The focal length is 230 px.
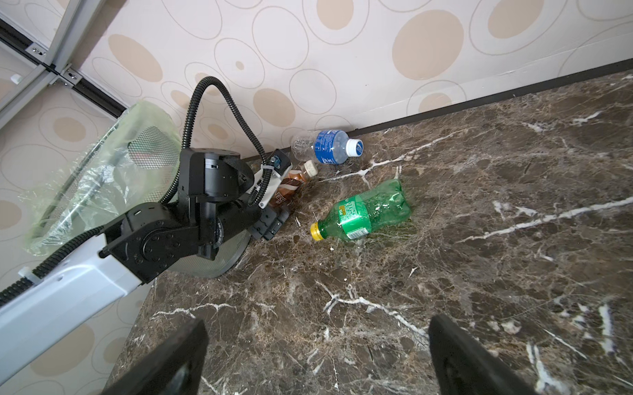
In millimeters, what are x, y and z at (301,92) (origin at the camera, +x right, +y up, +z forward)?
(-32, 214, 500)

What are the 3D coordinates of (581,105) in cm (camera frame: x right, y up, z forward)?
(35.1, 11.5, 30.3)

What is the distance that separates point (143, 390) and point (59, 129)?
0.811 meters

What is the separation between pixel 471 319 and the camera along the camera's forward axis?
0.262m

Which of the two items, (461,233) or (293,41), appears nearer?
(461,233)

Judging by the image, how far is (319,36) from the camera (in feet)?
1.293

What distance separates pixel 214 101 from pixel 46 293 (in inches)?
18.91

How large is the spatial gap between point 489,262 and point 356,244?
0.577ft

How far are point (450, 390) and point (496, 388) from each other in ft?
0.085

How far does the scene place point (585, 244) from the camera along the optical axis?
0.242m

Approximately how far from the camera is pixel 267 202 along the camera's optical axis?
15.54 inches

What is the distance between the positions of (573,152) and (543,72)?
151 millimetres

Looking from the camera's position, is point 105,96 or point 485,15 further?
point 105,96

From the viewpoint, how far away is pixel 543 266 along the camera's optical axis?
252mm

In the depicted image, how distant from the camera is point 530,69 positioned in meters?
0.358

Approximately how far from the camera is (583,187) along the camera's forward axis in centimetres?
26.4

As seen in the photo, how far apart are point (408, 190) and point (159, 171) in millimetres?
389

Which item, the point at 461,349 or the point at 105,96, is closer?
the point at 461,349

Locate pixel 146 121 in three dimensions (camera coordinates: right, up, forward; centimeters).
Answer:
(-25.2, 10.5, 34.1)

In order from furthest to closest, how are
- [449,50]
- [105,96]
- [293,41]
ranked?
[105,96]
[293,41]
[449,50]

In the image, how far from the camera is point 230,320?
44.6cm

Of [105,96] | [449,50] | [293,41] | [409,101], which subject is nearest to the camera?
[449,50]

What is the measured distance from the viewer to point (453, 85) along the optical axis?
0.411 metres
